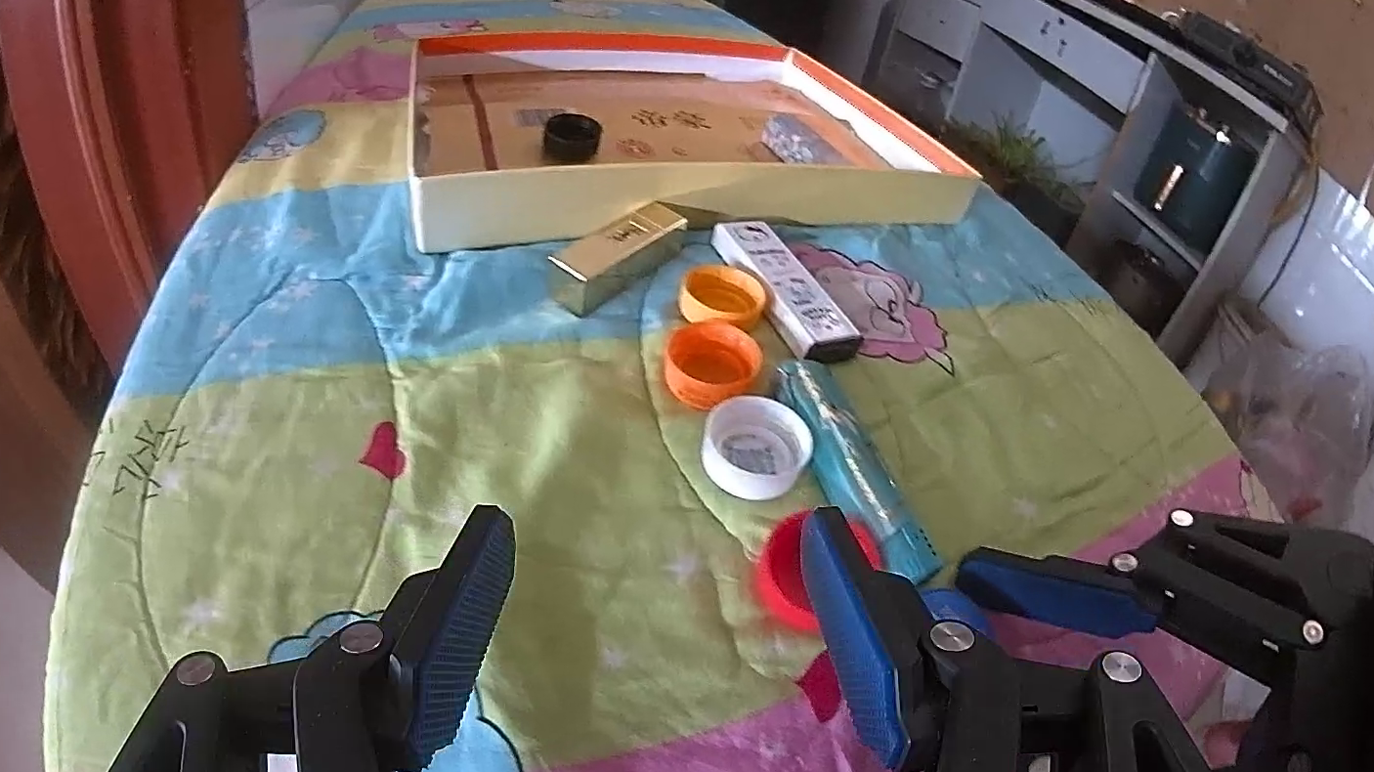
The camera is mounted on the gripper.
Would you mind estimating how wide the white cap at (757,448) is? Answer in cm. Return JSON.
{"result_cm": 3.2}
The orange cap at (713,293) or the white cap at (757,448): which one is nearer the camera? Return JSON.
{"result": "white cap"}
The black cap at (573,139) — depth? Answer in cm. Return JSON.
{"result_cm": 28.8}
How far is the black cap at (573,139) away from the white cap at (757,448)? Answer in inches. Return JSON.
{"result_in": 7.6}
